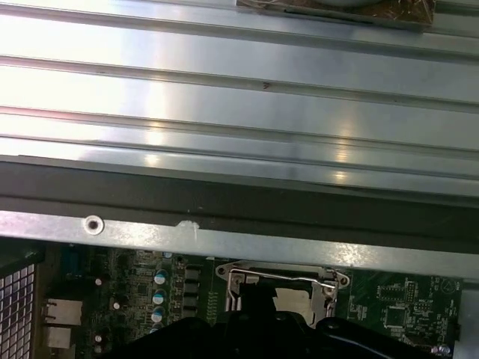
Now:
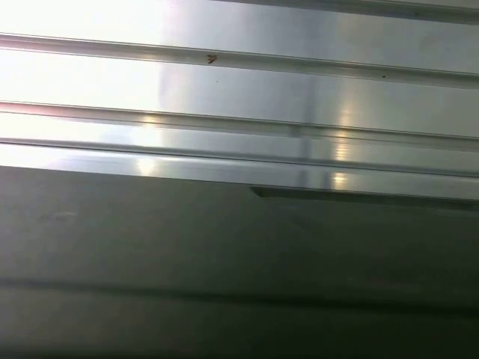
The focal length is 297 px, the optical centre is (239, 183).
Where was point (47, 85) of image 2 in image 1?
[144, 104]
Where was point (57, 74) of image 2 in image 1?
[152, 96]
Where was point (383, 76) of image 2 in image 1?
[395, 101]
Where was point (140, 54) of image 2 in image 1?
[214, 81]
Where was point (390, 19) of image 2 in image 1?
[401, 59]
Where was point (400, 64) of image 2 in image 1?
[408, 93]
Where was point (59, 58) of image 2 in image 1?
[154, 84]
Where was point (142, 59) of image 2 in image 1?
[216, 85]
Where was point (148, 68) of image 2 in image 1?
[220, 92]
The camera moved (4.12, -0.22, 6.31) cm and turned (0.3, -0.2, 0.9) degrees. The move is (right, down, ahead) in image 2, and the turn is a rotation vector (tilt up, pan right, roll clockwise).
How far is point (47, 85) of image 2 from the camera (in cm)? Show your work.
Same point in image 1: (144, 104)
Lens distortion: small
Without the rotation = (144, 104) rotated by (-0.3, 0.2, -0.9) degrees = (144, 107)
Shift in x = 144 - 47 = 97 px
Pixels from centre = 144 - 239 = -95 px
Depth = (focal length * move right - pixels from centre * move ahead) / shift = (297 * 4.12 - (-95) * 6.31) / 97 = (1223.64 - (-599.45)) / 97 = 1823.09 / 97 = 18.8 cm
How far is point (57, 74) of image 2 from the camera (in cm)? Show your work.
Same point in image 1: (152, 96)
Lens distortion: small
Without the rotation = (152, 96) rotated by (-0.3, 0.2, -0.9) degrees = (152, 99)
Shift in x = 152 - 57 = 95 px
Pixels from centre = 152 - 239 = -87 px
Depth = (focal length * move right - pixels from centre * move ahead) / shift = (297 * 4.12 - (-87) * 6.31) / 95 = (1223.64 - (-548.97)) / 95 = 1772.61 / 95 = 18.7 cm
